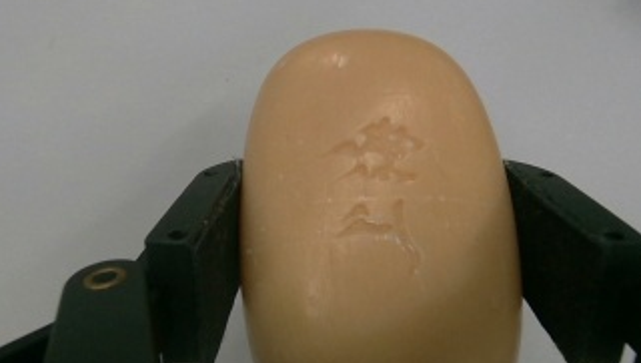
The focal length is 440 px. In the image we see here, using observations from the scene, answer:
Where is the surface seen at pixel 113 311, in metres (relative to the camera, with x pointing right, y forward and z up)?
(-0.028, 0.059, -0.018)

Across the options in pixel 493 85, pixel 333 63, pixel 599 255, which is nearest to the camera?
pixel 599 255

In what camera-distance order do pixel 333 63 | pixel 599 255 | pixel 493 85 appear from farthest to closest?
pixel 493 85, pixel 333 63, pixel 599 255

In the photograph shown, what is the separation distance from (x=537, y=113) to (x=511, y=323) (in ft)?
0.402

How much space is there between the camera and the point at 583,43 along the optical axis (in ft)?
0.628

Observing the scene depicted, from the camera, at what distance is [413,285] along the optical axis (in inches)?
2.87

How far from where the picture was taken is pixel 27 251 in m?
0.148

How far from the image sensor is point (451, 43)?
19.0 cm

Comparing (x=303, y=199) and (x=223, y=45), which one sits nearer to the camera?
(x=303, y=199)

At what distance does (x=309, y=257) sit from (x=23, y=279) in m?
0.120

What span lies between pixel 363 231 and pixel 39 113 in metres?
0.157

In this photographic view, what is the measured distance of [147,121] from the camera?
171 mm

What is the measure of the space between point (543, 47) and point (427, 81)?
13.5 centimetres

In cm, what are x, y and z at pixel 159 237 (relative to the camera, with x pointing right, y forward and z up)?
(-2.5, 6.8, -0.9)

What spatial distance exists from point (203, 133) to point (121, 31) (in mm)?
68

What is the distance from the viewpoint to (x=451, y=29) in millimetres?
194

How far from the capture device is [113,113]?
6.79 inches

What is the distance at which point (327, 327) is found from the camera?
0.236 feet

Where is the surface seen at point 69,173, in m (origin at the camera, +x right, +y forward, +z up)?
(-0.093, 0.161, 0.003)

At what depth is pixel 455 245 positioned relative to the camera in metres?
0.076

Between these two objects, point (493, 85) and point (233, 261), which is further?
point (493, 85)

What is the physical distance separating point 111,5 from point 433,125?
0.178m
